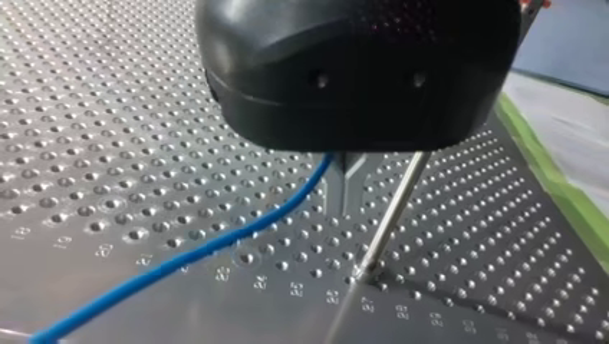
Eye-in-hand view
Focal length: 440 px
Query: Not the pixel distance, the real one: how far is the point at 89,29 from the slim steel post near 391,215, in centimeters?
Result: Around 37.5 cm.
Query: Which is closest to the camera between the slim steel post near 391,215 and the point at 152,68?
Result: The closer one is the slim steel post near 391,215.
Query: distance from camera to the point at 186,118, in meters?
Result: 0.348 m.
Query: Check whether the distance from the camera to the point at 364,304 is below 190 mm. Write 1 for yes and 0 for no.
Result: 0
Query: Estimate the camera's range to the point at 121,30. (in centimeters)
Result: Looks like 45.6 cm.
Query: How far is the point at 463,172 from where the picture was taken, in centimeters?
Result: Looks like 40.0 cm.
